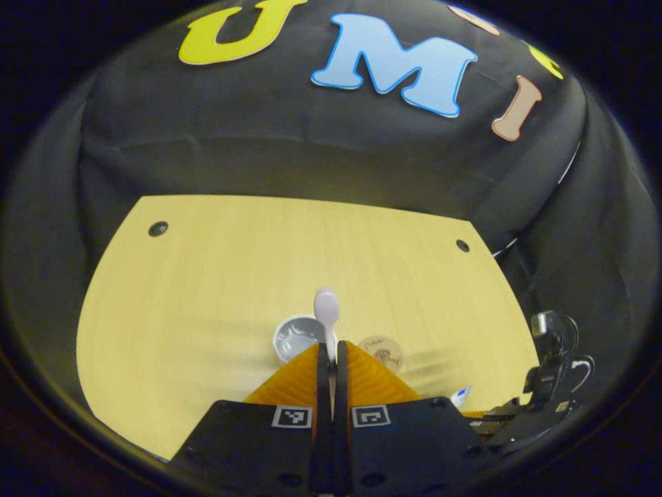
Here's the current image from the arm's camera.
> What distance separates the spot at pixel 360,137 from the toothbrush near 327,310 in mm? Answer in a sentence.
It comes to 576mm.
> What distance separates the spot at pixel 144,242 from the desktop near 194,276 in mm? Answer in a sentence.
It comes to 215mm.
> What distance separates the spot at pixel 324,396 from the spot at pixel 483,231 in mm? Answer in a sentence.
It comes to 975mm.
> What distance separates the spot at pixel 303,258 from the spot at pixel 506,275 in mm? Answer in a sentence.
It comes to 859mm.
> How far into the scene is the desktop near 194,276, counting from the camera in mm? Tell me briefly.
Roughly 401mm from the viewpoint.
> So how far away from us is the toothbrush near 327,310 in this picture in mm? Tell me briefly.
Somewhere near 142mm.
